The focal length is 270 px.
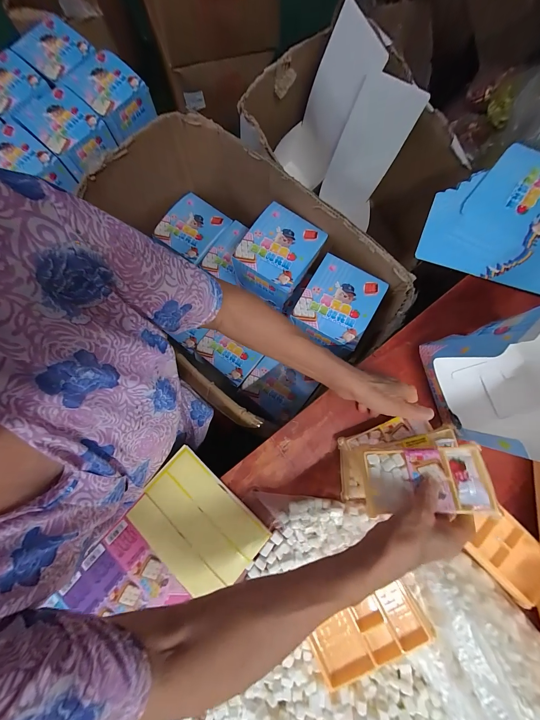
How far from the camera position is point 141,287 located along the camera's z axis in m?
0.23

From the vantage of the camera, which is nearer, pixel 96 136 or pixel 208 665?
pixel 208 665

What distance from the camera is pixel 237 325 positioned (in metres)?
0.35

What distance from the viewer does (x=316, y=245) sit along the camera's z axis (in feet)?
1.84

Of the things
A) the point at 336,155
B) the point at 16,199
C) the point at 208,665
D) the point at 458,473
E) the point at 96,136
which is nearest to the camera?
the point at 16,199

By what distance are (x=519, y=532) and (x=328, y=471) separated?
0.889 feet

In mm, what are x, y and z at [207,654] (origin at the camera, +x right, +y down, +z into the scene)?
(-51, 240, 216)

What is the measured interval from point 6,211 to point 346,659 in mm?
517

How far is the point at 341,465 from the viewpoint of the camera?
39.1cm

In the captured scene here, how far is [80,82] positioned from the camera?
2.209ft

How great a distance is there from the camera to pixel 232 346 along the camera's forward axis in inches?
25.48

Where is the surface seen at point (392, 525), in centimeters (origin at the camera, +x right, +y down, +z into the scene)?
(12.1, 16.4, 26.3)

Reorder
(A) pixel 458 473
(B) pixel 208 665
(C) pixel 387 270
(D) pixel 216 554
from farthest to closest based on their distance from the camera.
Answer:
(C) pixel 387 270
(D) pixel 216 554
(A) pixel 458 473
(B) pixel 208 665

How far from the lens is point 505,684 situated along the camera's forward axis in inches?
11.65

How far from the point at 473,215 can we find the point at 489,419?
1.181 ft

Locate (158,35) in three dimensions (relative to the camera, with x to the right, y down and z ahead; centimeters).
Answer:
(-52.9, -154.4, 126.0)

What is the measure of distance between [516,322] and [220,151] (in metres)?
0.63

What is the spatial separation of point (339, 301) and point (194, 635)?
1.668 ft

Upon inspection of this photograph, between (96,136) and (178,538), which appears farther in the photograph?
(96,136)

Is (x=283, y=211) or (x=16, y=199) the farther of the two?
(x=283, y=211)

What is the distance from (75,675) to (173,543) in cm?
19.5

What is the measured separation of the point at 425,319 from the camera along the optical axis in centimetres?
44.1

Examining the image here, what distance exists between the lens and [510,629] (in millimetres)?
332
